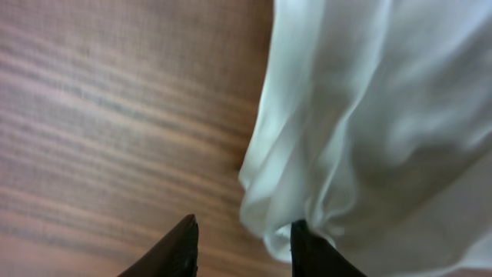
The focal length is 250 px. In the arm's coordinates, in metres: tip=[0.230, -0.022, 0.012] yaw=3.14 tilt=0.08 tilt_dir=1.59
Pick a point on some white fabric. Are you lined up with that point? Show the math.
White fabric: at (367, 161)
Spot straight below the gripper: (244, 188)
Error right in the picture ≈ 0.054 m
Error up in the picture ≈ 0.014 m
Picture right, in the arm's axes = (cos(yaw), sin(yaw)) = (cos(3.14), sin(3.14)) = (-1.000, 0.002)
Picture up, in the arm's axes = (-sin(yaw), cos(yaw)) = (-0.002, -1.000)
Move = error right × picture right + error up × picture up = 0.054 × (-1.000, 0.002) + 0.014 × (-0.002, -1.000) = (-0.054, -0.014) m
Goal = tip + move = (0.230, -0.022) + (-0.054, -0.014) = (0.176, -0.036) m
Length of the move = √((-0.054)² + (-0.014)²) = 0.056 m
Lined up (within 0.02 m)? 0.056 ≥ 0.02, so no
